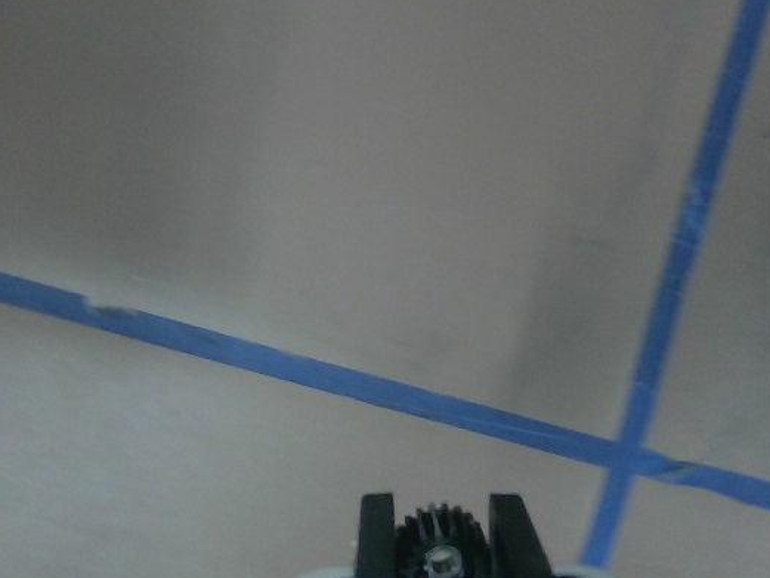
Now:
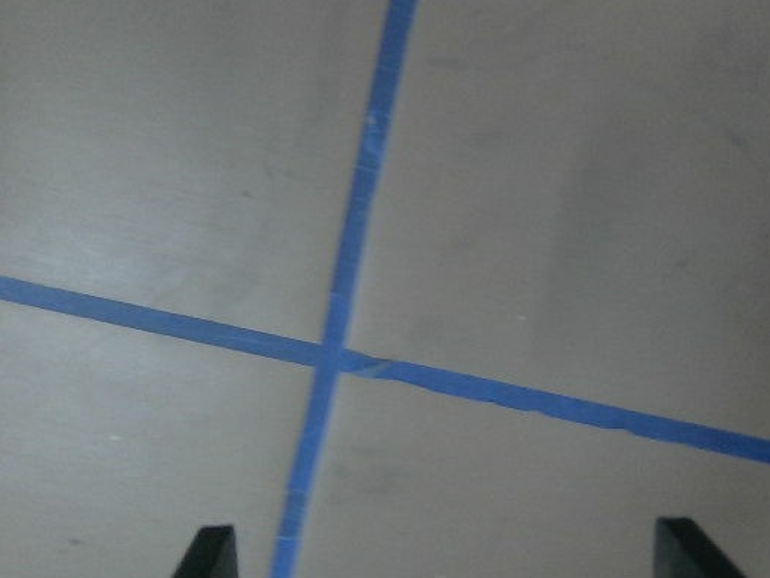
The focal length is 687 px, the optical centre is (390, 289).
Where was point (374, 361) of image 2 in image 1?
[675, 464]
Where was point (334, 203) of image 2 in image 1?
[651, 281]
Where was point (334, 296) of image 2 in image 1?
[639, 386]
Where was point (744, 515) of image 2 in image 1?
out of view
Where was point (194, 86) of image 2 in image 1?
[510, 143]
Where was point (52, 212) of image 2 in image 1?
[322, 273]
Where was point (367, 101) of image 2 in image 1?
[701, 172]
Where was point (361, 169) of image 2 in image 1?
[686, 245]
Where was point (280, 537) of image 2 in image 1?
out of view
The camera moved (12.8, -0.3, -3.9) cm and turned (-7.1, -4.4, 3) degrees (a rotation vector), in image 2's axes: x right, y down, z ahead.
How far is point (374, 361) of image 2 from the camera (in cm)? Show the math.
Same point in image 1: (675, 464)
Lens distortion: small
Corrected for the turn = (675, 464) rotated by (7.1, 4.4, -3) degrees = (738, 364)
Disparity in x = 738 - 374 = 364 px
Pixels from centre = 738 - 390 = 348 px
Depth = (focal length · move right - pixels from centre · move ahead) / disparity = (687 · 12.8 - 348 · (-3.9)) / 364 = (8793.6 - (-1357.2)) / 364 = 10150.8 / 364 = 27.9 cm
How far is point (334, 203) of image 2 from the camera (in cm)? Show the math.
Same point in image 1: (651, 281)
Lens distortion: small
Corrected for the turn = (651, 281) rotated by (7.1, 4.4, -3) degrees = (713, 178)
Disparity in x = 713 - 334 = 379 px
Pixels from centre = 713 - 390 = 323 px
Depth = (focal length · move right - pixels from centre · move ahead) / disparity = (687 · 12.8 - 323 · (-3.9)) / 379 = (8793.6 - (-1259.7)) / 379 = 10053.3 / 379 = 26.5 cm
